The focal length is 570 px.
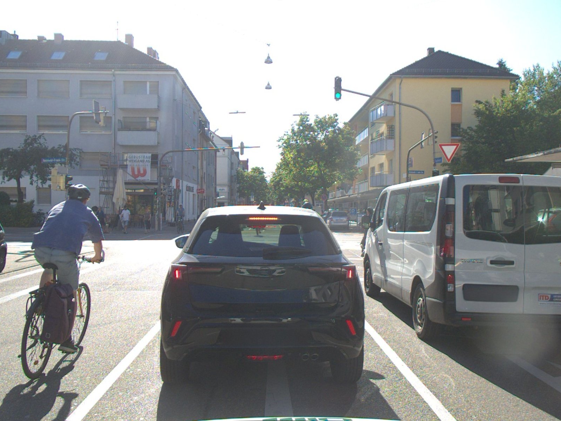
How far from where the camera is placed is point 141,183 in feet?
152

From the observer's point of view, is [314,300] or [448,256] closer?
[314,300]

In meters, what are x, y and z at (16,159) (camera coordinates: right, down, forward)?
(-18.00, -3.34, 38.51)

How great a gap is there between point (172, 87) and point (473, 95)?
25054 millimetres

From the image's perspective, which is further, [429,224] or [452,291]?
[429,224]

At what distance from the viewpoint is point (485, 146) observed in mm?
39173

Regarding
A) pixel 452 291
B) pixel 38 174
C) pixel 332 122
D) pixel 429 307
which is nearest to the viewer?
pixel 452 291

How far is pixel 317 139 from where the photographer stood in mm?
57586

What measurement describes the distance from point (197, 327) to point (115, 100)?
45.0 metres

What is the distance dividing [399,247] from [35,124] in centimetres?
4464

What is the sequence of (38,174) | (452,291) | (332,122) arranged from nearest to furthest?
(452,291), (38,174), (332,122)

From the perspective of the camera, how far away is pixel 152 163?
2045 inches

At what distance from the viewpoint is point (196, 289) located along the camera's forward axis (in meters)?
4.54

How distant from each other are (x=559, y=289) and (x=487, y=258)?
866 millimetres

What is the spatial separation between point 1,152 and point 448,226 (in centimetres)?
3767

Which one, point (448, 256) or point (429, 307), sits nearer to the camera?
point (448, 256)

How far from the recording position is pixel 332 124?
187ft

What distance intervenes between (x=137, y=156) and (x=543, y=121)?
2960 cm

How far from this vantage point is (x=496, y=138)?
4058 cm

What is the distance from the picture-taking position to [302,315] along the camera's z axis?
4.50 meters

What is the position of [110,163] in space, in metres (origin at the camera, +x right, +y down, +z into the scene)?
(-14.02, -3.69, 46.70)

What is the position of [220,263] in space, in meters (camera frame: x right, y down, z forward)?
(-0.49, 0.41, 4.60)

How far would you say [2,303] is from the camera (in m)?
9.21
